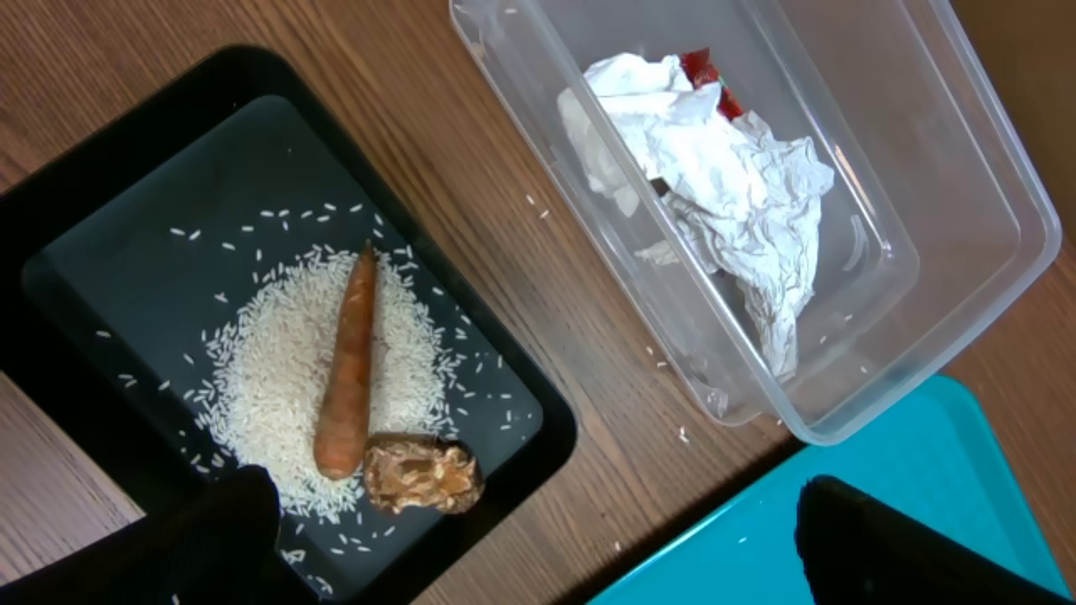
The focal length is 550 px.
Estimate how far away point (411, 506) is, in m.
0.316
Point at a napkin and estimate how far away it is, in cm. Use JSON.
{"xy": [723, 168], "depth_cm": 29.9}
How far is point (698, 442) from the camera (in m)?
0.356
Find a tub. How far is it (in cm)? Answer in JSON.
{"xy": [858, 210], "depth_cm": 36.9}
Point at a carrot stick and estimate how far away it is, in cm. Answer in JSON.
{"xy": [348, 360], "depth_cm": 28.7}
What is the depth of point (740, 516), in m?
0.359
